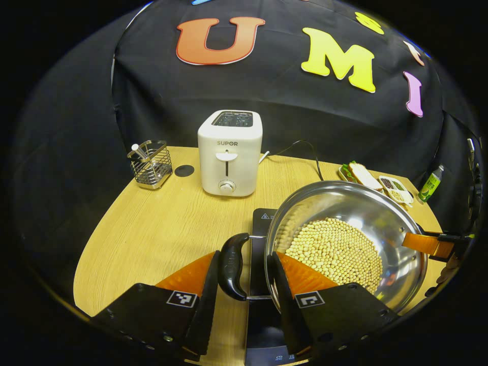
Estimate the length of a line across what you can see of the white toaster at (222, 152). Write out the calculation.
True span ≈ 10.7 cm
Opposite edges: (198, 151), (259, 154)
Apparent span = √((259 - 198)² + (154 - 151)²) = 61 px
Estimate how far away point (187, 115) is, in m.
0.48
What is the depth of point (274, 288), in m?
0.10
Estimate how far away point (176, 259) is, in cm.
21.7
